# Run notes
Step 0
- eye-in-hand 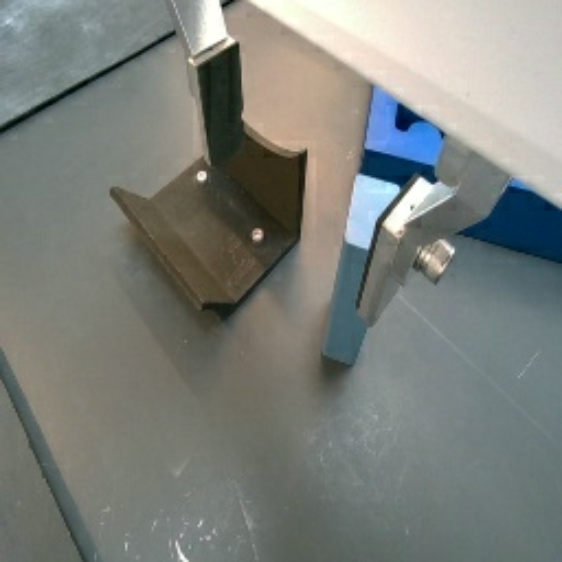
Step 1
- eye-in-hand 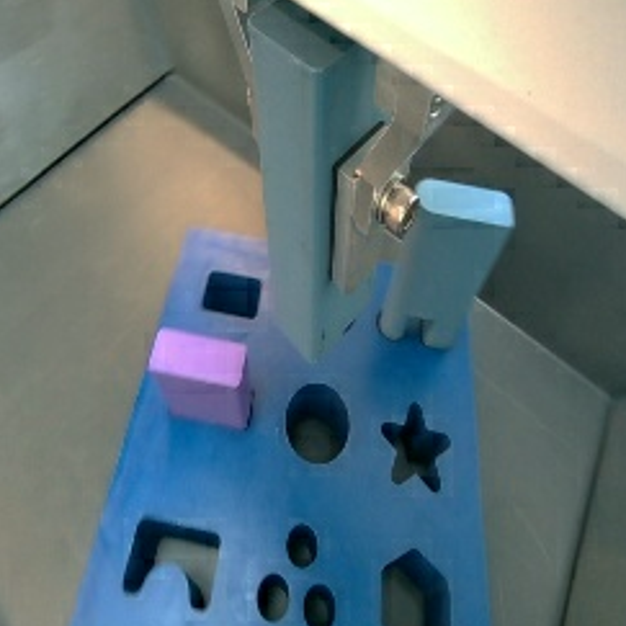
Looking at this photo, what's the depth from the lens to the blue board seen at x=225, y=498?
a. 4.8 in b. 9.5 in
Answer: b.
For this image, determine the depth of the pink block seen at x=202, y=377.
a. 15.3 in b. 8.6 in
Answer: b.
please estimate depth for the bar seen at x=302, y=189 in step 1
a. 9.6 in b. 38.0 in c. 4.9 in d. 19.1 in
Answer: c.
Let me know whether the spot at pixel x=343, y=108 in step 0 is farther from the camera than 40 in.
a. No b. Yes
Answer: a.
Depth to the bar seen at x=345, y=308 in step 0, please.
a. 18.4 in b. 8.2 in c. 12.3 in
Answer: b.
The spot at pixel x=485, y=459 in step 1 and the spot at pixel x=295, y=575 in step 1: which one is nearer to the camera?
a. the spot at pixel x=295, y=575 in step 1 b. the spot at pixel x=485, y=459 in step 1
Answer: a.
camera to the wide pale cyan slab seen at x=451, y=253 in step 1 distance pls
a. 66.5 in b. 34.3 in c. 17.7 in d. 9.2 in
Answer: d.
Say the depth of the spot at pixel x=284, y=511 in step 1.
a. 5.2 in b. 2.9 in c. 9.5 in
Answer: c.
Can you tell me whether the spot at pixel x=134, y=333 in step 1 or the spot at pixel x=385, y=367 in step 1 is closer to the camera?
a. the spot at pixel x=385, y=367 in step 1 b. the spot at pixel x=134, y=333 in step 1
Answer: a.
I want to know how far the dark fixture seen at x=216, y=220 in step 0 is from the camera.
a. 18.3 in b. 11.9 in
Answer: b.
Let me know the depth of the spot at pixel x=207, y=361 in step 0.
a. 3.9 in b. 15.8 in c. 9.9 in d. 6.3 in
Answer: c.
